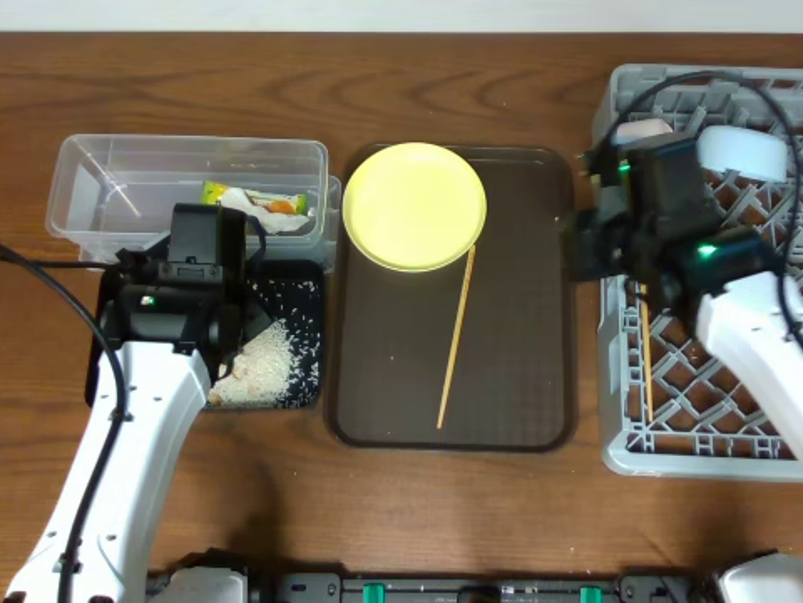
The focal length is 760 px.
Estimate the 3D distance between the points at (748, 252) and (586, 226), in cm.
18.4
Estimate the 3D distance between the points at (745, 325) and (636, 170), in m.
0.164
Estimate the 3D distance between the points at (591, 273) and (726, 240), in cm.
17.5
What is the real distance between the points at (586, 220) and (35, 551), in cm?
51.4
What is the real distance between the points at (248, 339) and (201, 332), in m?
0.193
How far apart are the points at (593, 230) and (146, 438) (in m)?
0.437
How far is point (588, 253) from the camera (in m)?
0.723
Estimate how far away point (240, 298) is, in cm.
72.5
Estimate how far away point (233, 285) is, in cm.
72.3
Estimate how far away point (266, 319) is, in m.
0.730
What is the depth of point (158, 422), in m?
0.487
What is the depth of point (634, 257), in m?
0.662
